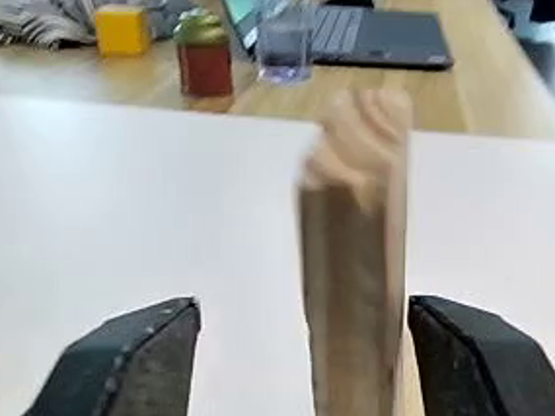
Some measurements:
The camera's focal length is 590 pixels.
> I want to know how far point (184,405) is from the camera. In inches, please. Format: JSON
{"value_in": 3.5}
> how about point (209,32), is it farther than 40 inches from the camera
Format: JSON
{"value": false}
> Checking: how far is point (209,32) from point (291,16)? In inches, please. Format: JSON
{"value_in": 3.5}
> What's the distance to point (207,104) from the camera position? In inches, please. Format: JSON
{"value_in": 23.2}
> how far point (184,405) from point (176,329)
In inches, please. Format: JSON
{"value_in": 0.5}
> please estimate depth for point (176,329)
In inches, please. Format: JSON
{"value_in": 3.5}
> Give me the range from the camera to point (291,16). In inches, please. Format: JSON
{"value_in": 24.2}
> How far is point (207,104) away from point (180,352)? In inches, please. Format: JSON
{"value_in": 20.3}
